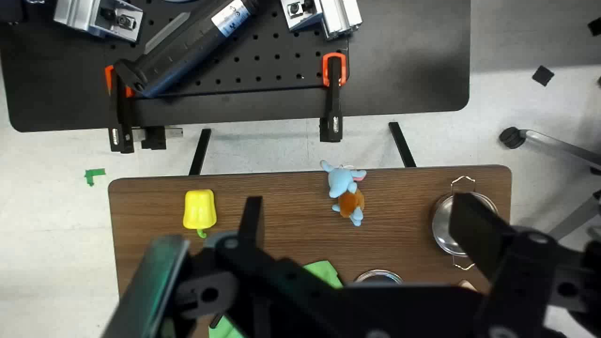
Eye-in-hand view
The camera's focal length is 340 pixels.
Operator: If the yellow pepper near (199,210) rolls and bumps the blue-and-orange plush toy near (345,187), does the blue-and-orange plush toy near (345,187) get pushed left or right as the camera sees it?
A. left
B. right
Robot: B. right
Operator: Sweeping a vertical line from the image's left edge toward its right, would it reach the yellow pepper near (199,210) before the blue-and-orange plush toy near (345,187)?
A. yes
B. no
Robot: A. yes
